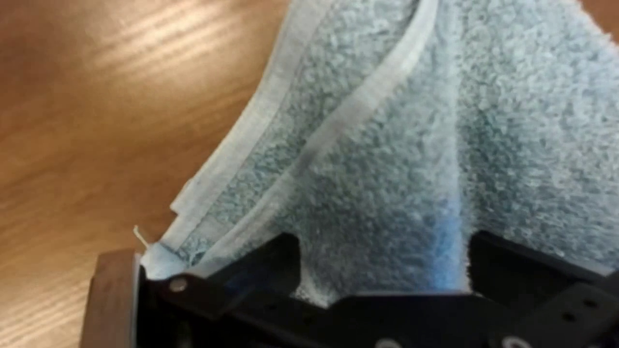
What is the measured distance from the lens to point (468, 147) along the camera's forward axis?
13.1 cm

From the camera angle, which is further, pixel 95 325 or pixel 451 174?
pixel 451 174

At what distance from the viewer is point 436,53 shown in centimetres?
12.0

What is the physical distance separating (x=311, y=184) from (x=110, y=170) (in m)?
0.07

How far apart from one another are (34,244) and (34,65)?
66 millimetres

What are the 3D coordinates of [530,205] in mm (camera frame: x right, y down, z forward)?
(81, 11, 130)

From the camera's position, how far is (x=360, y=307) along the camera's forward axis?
0.285 feet

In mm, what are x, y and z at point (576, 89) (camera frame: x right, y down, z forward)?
(91, -29, 121)

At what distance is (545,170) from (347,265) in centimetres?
7.9

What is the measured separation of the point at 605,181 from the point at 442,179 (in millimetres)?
57

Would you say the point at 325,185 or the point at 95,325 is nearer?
the point at 95,325

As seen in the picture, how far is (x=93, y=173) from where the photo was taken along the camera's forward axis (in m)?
0.13

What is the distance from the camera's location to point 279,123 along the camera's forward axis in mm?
127

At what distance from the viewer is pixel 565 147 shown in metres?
0.12

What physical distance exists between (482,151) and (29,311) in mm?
186

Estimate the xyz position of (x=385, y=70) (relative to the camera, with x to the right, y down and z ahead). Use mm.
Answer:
(25, -35, 120)

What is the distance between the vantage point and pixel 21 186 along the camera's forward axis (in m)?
0.13

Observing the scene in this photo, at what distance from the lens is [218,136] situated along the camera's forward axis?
12.7 centimetres

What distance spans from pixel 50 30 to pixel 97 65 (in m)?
0.02

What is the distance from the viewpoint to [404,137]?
0.401 feet
